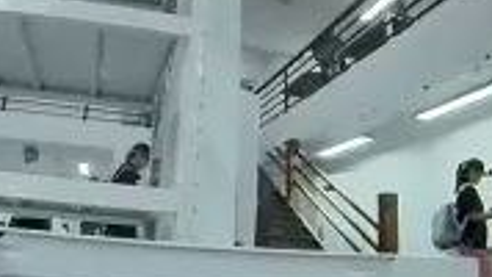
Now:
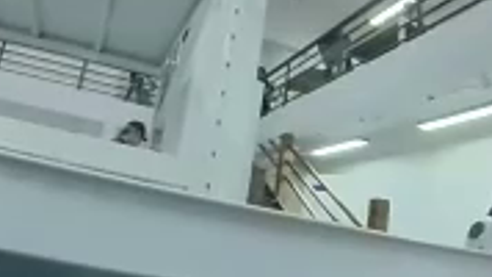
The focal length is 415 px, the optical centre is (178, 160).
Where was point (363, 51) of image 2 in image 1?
[355, 49]
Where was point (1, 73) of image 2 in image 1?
[9, 113]
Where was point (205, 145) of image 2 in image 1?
[190, 177]
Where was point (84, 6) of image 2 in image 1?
[76, 61]
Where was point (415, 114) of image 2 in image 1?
[413, 105]
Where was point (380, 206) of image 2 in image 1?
[389, 199]
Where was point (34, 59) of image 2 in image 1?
[38, 104]
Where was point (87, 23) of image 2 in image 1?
[80, 74]
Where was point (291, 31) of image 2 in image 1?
[285, 38]
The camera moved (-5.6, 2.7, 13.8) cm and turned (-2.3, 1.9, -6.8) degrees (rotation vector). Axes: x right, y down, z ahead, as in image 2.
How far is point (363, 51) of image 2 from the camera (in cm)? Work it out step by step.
In image 1: (355, 49)
Lens distortion: too large to triangulate
Depth ≈ 474.9 cm
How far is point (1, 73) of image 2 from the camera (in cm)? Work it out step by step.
In image 1: (9, 113)
Lens distortion: too large to triangulate
Depth ≈ 592.7 cm
